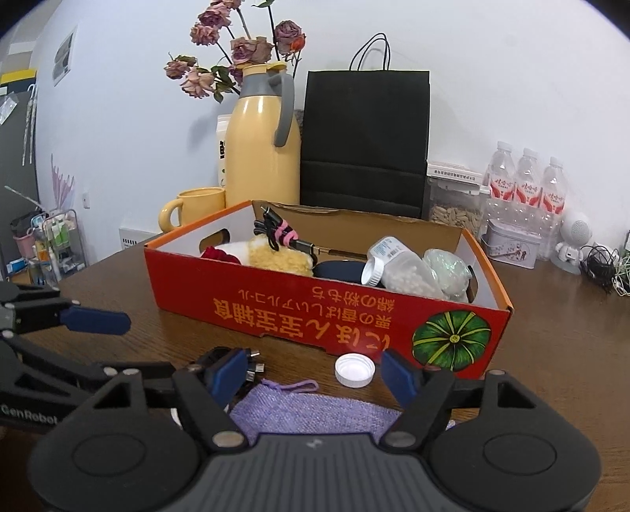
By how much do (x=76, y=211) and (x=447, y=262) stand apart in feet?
6.193

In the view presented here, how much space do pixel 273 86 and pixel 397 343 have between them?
0.452 m

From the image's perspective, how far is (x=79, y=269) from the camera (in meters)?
1.384

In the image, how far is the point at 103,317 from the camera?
0.527ft

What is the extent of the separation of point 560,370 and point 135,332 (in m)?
0.428

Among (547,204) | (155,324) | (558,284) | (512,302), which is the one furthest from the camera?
(547,204)

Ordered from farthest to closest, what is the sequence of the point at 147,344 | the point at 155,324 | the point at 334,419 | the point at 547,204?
the point at 547,204
the point at 155,324
the point at 147,344
the point at 334,419

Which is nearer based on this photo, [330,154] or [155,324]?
[155,324]

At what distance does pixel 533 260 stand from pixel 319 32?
69.4cm

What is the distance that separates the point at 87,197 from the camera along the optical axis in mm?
1162

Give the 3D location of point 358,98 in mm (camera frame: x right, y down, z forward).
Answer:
(83, -357, 479)

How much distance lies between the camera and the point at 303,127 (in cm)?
54.4

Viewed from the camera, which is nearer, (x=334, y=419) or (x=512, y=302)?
(x=334, y=419)

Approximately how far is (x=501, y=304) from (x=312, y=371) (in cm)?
15.5

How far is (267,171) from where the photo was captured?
46.1 centimetres

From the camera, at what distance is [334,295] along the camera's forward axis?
208mm

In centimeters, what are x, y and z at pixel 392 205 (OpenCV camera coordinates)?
(14.6, -14.9, 53.0)

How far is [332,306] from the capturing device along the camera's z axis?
0.698 feet

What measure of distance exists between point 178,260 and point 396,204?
0.416m

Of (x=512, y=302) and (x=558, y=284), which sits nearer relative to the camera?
(x=512, y=302)

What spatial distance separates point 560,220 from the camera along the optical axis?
44.3 centimetres

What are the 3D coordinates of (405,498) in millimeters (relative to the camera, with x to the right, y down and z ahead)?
(15, 37, 39)

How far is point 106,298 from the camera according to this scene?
0.987 feet
